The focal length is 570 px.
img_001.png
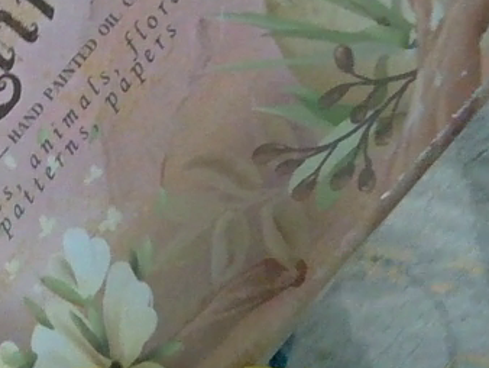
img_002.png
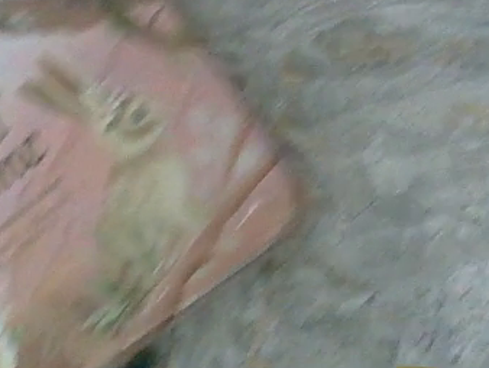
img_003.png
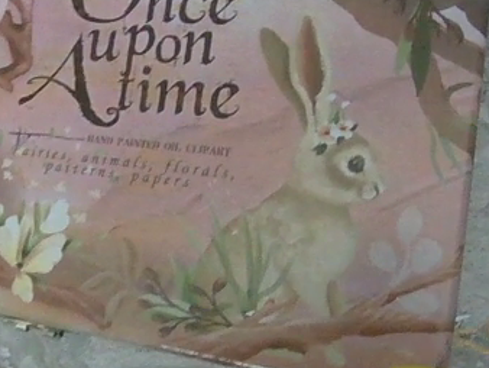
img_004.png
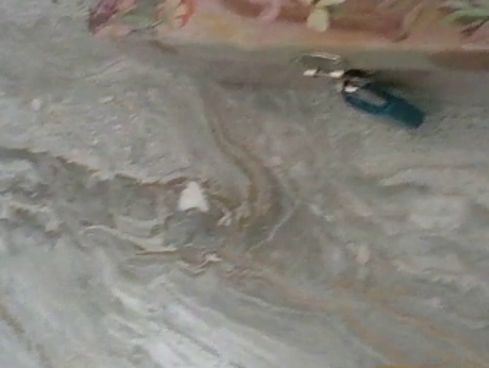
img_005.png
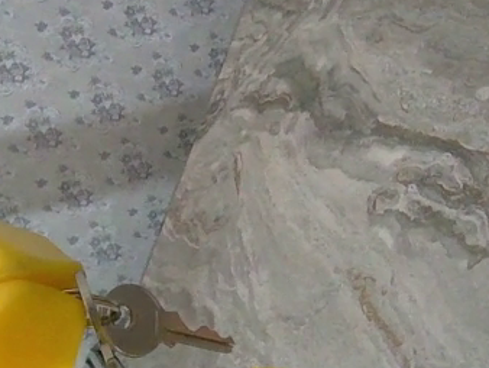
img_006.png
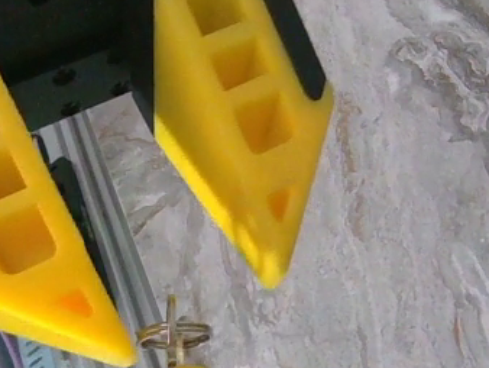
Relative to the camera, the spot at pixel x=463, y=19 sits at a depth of 437 millimetres.
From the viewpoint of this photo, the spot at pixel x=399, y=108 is 432 millimetres away.
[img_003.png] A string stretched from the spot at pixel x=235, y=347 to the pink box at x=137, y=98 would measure 78 millimetres.
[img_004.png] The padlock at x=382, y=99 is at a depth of 224 millimetres.
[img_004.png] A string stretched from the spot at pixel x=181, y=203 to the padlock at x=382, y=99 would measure 145 millimetres.
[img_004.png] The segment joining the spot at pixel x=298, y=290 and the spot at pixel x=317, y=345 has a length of 27 millimetres.
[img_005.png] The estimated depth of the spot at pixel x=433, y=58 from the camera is 438 millimetres.
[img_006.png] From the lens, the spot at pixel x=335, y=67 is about 476 millimetres away.
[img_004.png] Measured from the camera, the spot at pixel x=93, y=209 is 373 millimetres away.
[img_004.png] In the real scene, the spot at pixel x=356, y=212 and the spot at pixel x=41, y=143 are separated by 255 millimetres, point to point.
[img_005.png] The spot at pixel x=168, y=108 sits 743 millimetres from the camera.
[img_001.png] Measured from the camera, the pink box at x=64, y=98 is 96 millimetres away.
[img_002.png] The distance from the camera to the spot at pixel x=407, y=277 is 240 millimetres.
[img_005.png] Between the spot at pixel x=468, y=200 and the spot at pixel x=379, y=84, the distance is 133 millimetres.
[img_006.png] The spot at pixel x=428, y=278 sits 372 millimetres from the camera.
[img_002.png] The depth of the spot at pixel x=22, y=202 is 185 millimetres.
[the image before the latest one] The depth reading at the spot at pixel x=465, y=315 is 357 millimetres.
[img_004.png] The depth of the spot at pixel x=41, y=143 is 414 millimetres.
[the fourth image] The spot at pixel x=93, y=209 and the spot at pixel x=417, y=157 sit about 213 millimetres from each other.
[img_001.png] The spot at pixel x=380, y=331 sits 173 millimetres from the camera.
